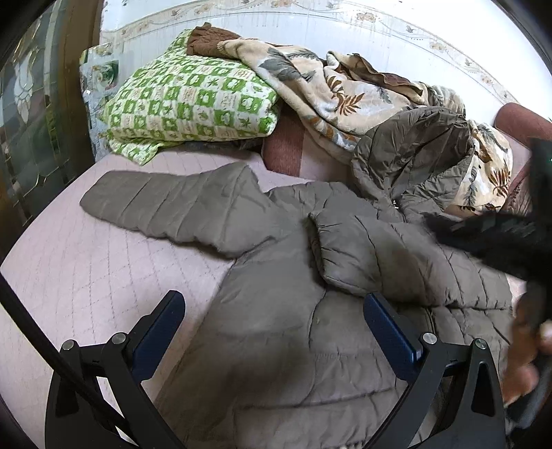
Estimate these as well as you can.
Depth of the jacket at (310, 328) from the viewer? (Unit: m) Digits only.

0.185

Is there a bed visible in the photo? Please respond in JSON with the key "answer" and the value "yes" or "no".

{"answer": "yes"}

I'm trying to figure out if pixel (223, 304) or pixel (183, 62) is closer to the camera. Which?

pixel (223, 304)

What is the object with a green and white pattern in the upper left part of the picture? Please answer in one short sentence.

It is a pillow.

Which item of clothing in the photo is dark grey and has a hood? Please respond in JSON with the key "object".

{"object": "jacket"}

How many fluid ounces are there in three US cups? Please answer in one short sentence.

There are 24 US fluid ounces in three US cups.

